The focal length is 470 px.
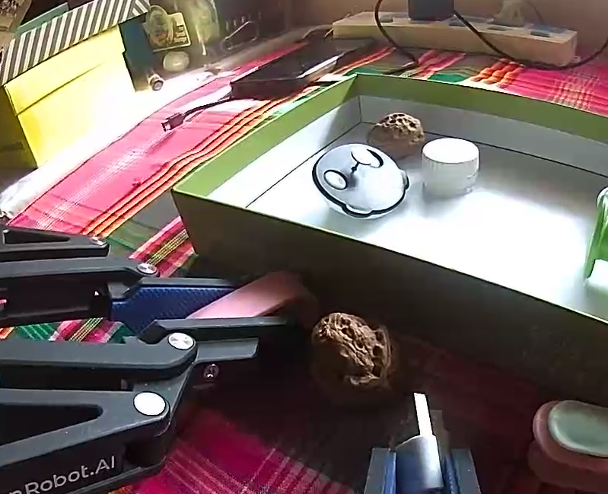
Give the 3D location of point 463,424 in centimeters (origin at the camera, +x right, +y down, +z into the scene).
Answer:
(4.6, 5.2, 12.5)

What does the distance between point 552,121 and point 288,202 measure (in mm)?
142

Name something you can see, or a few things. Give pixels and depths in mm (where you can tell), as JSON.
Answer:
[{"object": "pink oblong case", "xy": [265, 297], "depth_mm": 154}, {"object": "white USB cable plug", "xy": [424, 445]}, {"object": "loose walnut", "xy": [352, 358], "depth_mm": 123}, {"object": "green-rimmed cardboard box", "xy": [456, 293], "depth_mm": 128}]

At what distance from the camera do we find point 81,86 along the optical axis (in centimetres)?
43.8

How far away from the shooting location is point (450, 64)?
388 mm

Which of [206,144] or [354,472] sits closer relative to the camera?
[354,472]

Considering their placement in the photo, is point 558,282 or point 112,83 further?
point 112,83

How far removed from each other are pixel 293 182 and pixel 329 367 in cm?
14.0

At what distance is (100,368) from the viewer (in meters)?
0.10

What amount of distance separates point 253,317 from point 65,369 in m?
0.06

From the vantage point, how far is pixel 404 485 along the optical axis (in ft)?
0.34

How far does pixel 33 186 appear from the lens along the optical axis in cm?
38.6

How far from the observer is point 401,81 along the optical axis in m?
0.26

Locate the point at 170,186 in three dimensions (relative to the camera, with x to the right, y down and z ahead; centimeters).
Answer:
(-8.6, -4.0, 28.9)

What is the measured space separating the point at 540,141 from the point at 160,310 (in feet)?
0.66

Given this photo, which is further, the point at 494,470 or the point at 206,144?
the point at 206,144

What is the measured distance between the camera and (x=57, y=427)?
8.6cm

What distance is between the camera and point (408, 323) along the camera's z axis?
151mm
